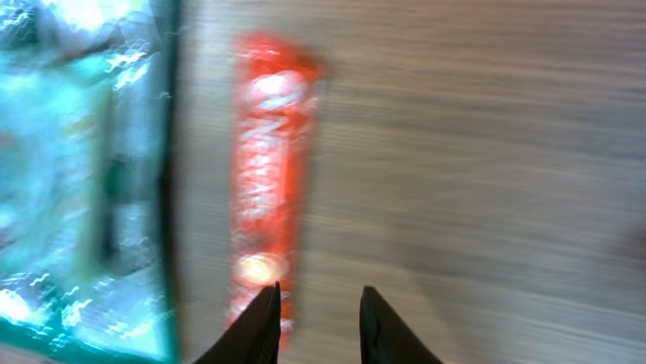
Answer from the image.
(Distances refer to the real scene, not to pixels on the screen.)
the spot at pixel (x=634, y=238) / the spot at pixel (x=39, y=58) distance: 258 mm.
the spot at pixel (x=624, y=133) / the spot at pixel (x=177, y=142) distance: 188 mm.
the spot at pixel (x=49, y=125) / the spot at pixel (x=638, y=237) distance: 246 mm.
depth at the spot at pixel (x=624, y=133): 121 mm.
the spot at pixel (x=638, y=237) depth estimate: 129 mm.
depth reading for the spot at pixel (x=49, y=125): 138 mm.
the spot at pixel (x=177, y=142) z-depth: 161 mm.
